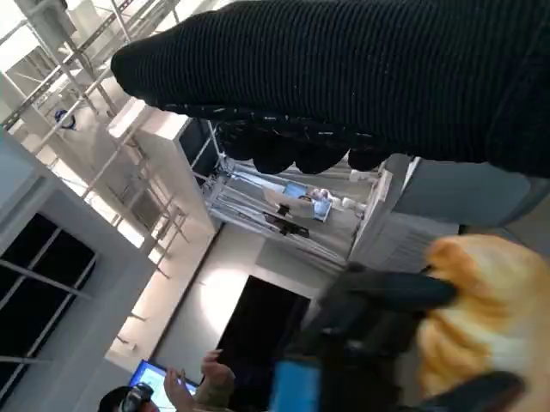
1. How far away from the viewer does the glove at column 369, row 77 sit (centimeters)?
9.1cm
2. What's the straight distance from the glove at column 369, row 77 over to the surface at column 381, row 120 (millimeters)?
12mm
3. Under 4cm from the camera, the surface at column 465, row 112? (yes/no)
no
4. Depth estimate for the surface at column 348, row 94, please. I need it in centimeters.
9.4cm
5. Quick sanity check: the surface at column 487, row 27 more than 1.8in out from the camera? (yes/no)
yes
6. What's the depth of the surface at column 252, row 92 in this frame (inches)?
4.0in
